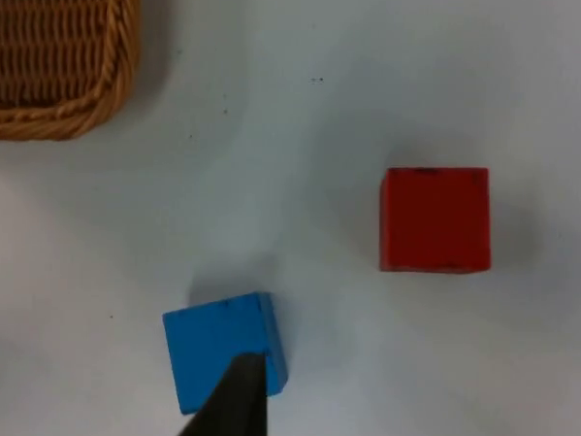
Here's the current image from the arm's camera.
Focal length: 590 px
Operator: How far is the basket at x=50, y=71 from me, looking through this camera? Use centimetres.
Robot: About 35.1 centimetres from the camera.
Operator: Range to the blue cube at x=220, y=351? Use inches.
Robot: The blue cube at x=220, y=351 sits about 11.2 inches away.
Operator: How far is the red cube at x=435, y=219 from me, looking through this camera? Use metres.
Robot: Looks like 0.285 metres.
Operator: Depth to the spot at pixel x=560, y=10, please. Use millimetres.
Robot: Close to 345 millimetres.
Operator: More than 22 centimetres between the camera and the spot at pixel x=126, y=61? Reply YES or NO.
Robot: YES
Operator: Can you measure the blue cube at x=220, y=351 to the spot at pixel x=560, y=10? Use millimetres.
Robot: Somewhere around 270 millimetres.
